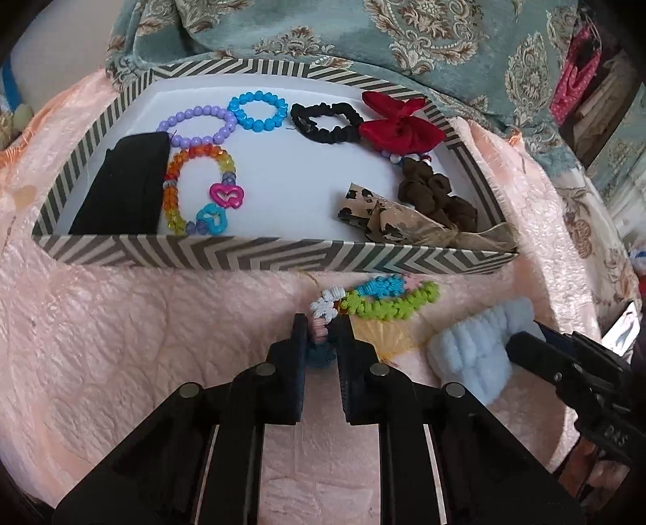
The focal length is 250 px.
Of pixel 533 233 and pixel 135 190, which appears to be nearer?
pixel 135 190

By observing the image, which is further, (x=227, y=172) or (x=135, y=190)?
(x=227, y=172)

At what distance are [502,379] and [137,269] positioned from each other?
8.14 inches

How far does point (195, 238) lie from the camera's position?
0.310ft

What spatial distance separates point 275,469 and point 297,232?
13.1 cm

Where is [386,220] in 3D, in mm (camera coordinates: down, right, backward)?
(-23, 35, -127)

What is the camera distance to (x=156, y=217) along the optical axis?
122mm

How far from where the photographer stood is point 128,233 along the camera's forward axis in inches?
3.80

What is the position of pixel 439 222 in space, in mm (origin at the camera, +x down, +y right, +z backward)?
(-27, 77, -146)

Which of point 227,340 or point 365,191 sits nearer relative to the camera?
point 227,340

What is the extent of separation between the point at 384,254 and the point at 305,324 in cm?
5.1

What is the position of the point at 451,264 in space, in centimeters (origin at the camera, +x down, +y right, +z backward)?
(0.0, 8.3, -14.1)

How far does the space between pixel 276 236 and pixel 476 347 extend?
5.00 inches

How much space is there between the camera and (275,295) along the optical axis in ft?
0.42

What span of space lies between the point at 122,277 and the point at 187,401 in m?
0.09

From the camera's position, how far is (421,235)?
132 mm

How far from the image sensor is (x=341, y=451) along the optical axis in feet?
0.32

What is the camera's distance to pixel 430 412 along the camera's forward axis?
0.06 metres

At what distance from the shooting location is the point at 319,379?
11.3 cm

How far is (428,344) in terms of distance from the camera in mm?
132

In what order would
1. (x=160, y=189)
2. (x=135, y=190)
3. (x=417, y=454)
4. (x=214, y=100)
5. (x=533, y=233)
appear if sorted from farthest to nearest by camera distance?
(x=533, y=233) > (x=214, y=100) > (x=160, y=189) > (x=135, y=190) > (x=417, y=454)

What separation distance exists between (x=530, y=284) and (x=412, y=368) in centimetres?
12.9

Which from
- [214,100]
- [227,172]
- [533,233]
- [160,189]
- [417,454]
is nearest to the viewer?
[417,454]
